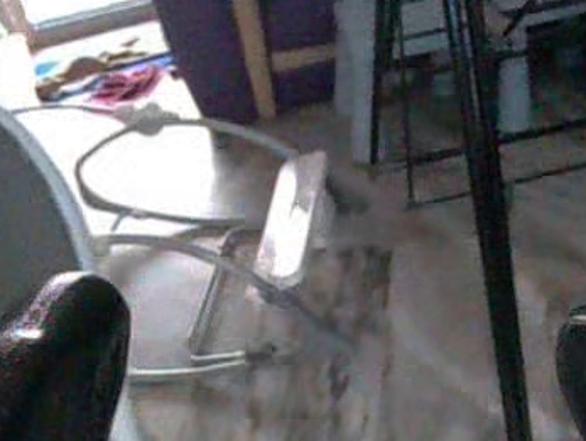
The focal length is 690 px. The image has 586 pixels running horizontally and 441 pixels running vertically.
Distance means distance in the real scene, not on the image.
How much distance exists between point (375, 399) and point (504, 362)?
0.944 feet

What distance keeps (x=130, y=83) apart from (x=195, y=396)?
113.4 cm

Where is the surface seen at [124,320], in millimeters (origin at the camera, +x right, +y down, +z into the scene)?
(-24, 14, 97)

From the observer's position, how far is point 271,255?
104.8 cm

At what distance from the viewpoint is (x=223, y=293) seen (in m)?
1.245

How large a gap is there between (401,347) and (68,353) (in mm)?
1044

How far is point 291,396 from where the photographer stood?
3.419ft

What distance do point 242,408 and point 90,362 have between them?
39.08 inches

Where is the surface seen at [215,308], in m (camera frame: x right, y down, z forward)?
(-0.137, 0.156, 1.216)

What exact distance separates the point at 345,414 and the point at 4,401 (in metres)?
0.979

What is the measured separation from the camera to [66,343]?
0.080m

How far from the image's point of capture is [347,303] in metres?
1.185

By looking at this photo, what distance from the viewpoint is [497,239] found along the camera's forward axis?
73.9 cm

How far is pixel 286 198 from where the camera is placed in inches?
45.74

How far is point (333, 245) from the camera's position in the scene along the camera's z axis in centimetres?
130.9

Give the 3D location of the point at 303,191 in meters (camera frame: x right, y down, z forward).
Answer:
(0.018, -0.046, 1.146)

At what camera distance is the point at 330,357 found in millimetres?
1094

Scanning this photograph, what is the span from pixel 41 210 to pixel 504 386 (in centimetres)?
58.7

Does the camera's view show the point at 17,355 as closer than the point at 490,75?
Yes
